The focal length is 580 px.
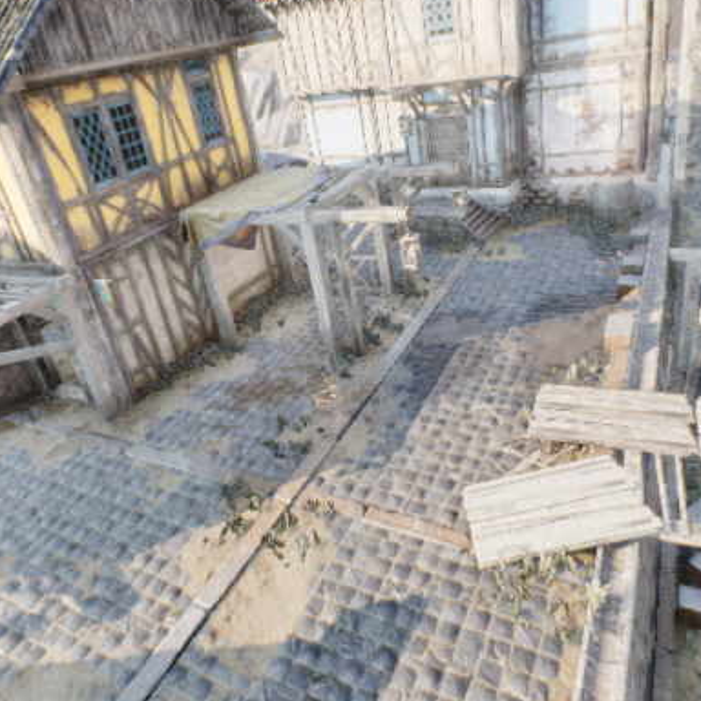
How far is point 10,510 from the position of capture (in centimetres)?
926

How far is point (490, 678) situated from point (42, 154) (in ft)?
30.5

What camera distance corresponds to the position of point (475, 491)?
7.95 meters

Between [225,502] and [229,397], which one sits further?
[229,397]

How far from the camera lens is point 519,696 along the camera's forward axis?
5819 millimetres

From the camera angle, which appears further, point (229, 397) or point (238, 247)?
point (238, 247)

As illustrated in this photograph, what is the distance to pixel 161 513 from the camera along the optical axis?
8.65 m

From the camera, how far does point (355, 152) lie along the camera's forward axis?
19980 millimetres

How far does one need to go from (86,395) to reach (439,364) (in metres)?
6.80

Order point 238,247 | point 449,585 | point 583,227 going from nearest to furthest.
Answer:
point 449,585
point 238,247
point 583,227

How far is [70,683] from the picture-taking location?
6635 millimetres

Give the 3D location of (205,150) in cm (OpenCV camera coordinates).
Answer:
(-311, -430, 1201)

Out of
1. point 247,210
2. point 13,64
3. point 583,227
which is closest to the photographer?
point 13,64

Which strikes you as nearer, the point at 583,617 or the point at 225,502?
the point at 583,617

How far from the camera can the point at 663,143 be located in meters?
17.6

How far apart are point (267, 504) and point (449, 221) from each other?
995 cm

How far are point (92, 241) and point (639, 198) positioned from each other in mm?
13614

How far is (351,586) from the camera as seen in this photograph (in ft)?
23.3

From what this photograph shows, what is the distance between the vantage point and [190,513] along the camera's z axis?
337 inches

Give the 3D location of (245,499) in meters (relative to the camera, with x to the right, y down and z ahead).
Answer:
(-1.53, 2.10, 8.63)

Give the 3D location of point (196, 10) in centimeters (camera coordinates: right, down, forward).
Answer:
(-310, -683, 1098)

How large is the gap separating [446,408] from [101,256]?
21.5 feet

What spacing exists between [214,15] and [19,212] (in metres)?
5.74
